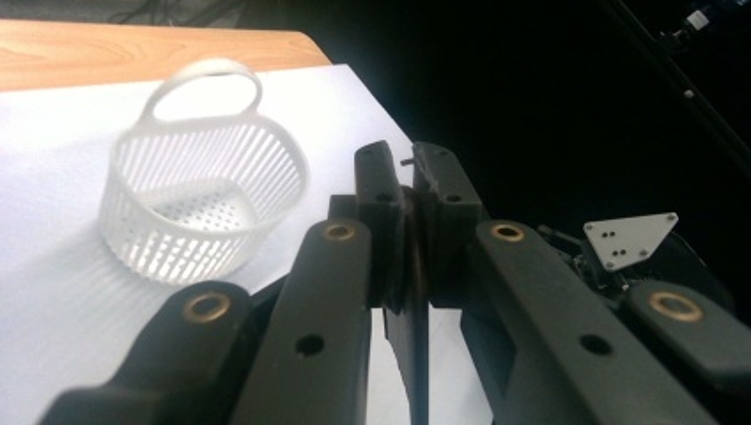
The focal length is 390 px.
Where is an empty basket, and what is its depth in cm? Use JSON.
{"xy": [199, 204], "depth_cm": 33.8}
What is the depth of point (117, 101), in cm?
34.8
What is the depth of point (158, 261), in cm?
26.0
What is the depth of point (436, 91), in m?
1.222
